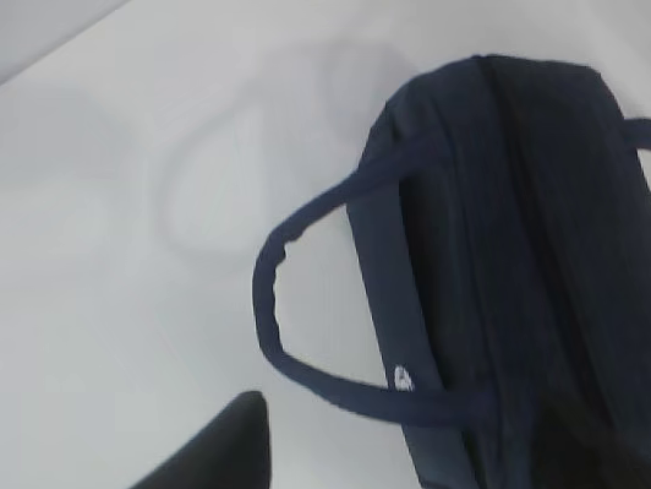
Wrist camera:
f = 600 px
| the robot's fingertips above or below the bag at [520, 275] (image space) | below |
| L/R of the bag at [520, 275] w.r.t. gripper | right |
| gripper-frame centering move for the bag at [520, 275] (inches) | right: 2.2, down: 1.0 |
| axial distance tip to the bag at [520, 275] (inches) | 6.1 |
